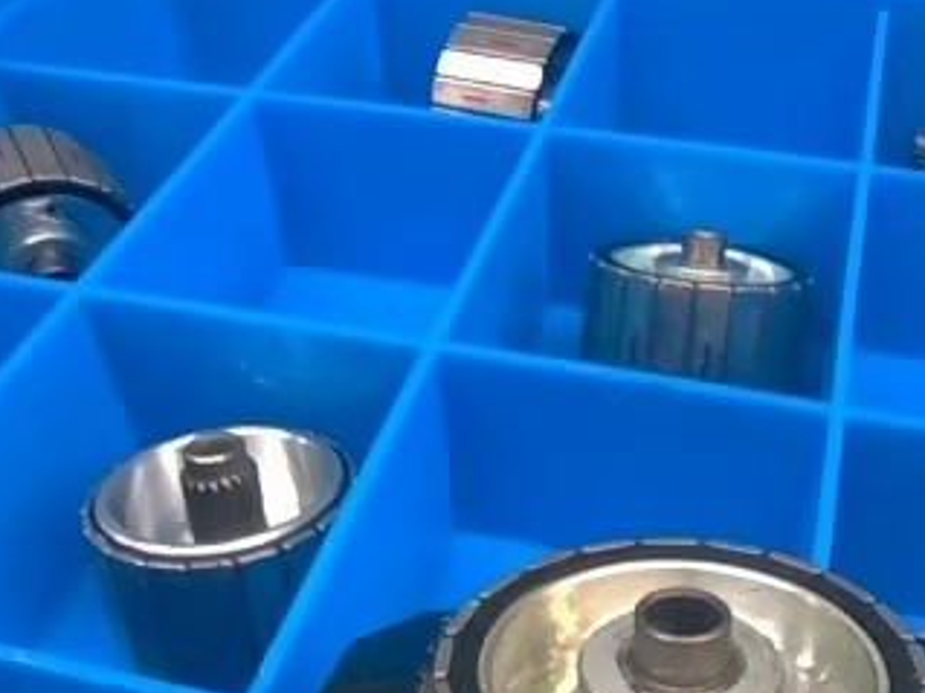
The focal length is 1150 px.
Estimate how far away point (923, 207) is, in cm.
17.5
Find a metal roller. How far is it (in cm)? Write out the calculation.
Position in the image: (700, 308)
Opposite edges: (588, 286), (800, 319)
Size in pixels = √((800 - 588)² + (319 - 286)²) = 215 px
Real size ≈ 3.1 cm
Distance = focal length × real size / size in pixels = 1150 × 3.1 / 215 = 16.6 cm
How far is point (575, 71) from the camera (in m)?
0.191
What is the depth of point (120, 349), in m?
0.159
